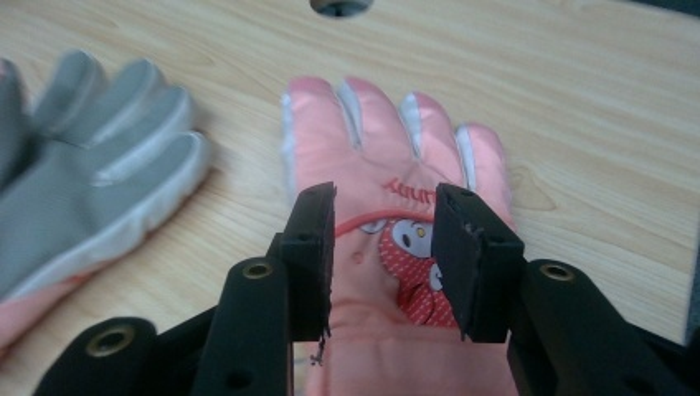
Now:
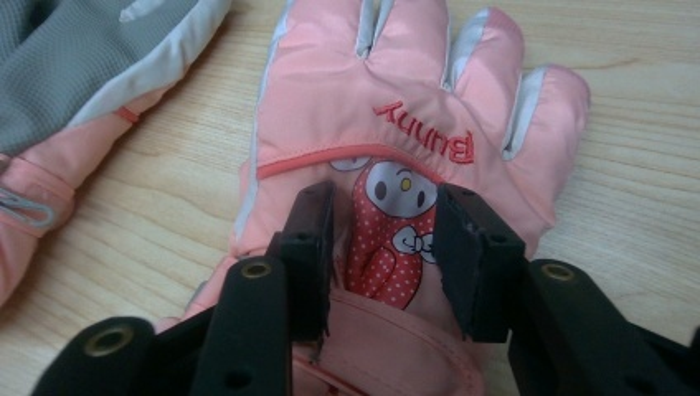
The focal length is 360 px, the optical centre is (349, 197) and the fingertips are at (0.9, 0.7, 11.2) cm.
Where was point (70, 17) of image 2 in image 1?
[45, 180]
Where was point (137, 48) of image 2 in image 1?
[100, 219]
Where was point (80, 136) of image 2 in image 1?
[21, 305]
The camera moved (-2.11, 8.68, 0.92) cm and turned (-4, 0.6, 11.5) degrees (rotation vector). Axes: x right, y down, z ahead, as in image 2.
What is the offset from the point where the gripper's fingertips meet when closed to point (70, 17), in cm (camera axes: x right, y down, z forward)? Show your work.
In image 1: (45, 180)
Lens distortion: small
Without the rotation = (45, 180) rotated by (4, -0.6, -11.5) degrees = (39, 217)
Shift in y = 217 - 17 = 200 px
Pixels from centre = 217 - 197 = 20 px
Depth = (focal length × move down - pixels from centre × move ahead) / shift = (360 × 8.68 - 20 × 0.92) / 200 = (3124.8 - 18.4) / 200 = 3106.4 / 200 = 15.5 cm
Right of the camera = (x - centre x) × depth / focal length = (70 - 349) × 15.5 / 360 = -12.0 cm
Down from the camera = (y - centre y) × depth / focal length = (17 - 197) × 15.5 / 360 = -7.8 cm
Offset = (right, down, depth) - fingertips = (-12.0, -7.8, 15.5) - (0.9, 0.7, 11.2) = (-12.9, -8.5, 4.3) cm
Between the fingers? no
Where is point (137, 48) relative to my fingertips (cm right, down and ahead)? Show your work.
In image 1: (100, 219)
Lens distortion: small
Without the rotation = (100, 219) rotated by (4, -0.6, -11.5) degrees = (103, 244)
Shift in y = 244 - 48 = 196 px
Pixels from centre = 244 - 197 = 47 px
Depth = (focal length × move down - pixels from centre × move ahead) / shift = (360 × 8.68 - 47 × 0.92) / 196 = (3124.8 - 43.24) / 196 = 3081.56 / 196 = 15.7 cm
Right of the camera = (x - centre x) × depth / focal length = (137 - 349) × 15.7 / 360 = -9.2 cm
Down from the camera = (y - centre y) × depth / focal length = (48 - 197) × 15.7 / 360 = -6.5 cm
Offset = (right, down, depth) - fingertips = (-9.2, -6.5, 15.7) - (0.9, 0.7, 11.2) = (-10.1, -7.2, 4.5) cm
Between the fingers? no
